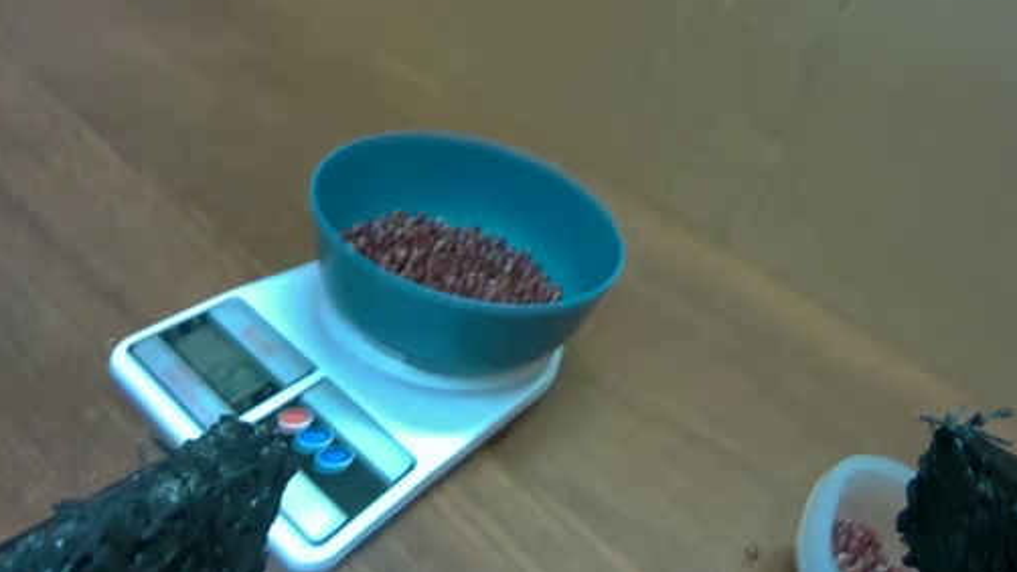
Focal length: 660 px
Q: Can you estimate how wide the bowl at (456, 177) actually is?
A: about 0.157 m
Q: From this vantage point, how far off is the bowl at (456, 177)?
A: about 0.423 m
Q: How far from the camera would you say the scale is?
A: about 0.325 m
